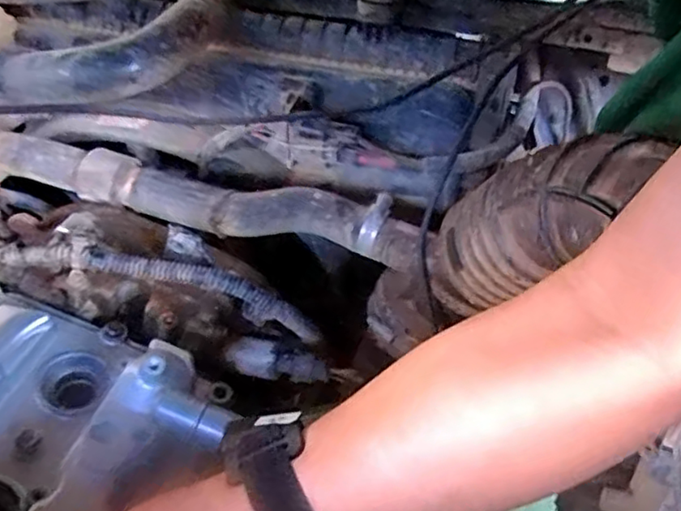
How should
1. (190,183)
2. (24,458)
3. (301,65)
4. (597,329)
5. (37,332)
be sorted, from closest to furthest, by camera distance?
(597,329) < (24,458) < (37,332) < (190,183) < (301,65)

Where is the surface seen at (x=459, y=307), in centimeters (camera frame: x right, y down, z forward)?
(8.7, 3.8, 45.2)

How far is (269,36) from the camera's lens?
0.57 meters

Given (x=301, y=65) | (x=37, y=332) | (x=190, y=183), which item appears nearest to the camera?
(x=37, y=332)

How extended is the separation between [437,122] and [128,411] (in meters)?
0.33

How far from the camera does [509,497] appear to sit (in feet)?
0.79

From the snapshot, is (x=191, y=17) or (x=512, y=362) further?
(x=191, y=17)

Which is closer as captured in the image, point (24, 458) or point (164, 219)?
point (24, 458)

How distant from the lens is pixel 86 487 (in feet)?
1.07

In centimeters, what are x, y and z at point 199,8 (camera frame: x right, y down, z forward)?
(-11.8, -20.8, 53.3)

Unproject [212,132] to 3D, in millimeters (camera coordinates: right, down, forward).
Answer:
(-113, -109, 559)

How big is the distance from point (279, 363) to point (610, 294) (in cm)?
25.3

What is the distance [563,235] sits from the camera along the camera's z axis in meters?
0.33

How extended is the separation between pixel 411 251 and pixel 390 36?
200 millimetres

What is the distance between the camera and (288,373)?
0.43m

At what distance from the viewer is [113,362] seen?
16.62 inches

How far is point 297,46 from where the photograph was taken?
0.56 meters

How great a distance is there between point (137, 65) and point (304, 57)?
14.4cm

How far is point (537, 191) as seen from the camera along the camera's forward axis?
33.6 centimetres

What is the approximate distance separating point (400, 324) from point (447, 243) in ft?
0.29

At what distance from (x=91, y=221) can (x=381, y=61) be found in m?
0.27

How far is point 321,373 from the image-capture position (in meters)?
0.43

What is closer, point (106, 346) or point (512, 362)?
point (512, 362)
